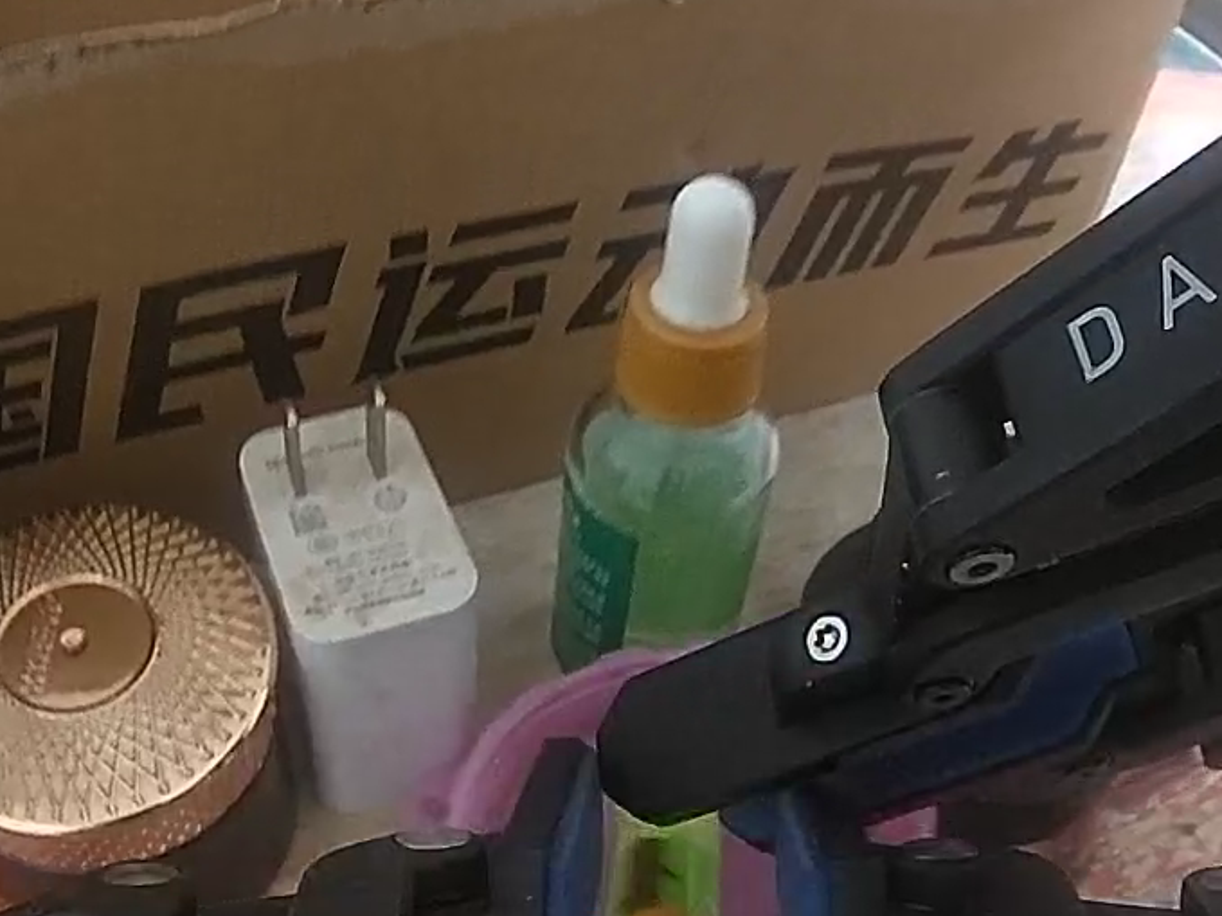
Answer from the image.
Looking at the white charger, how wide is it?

~2.6 cm

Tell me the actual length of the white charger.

~5.7 cm

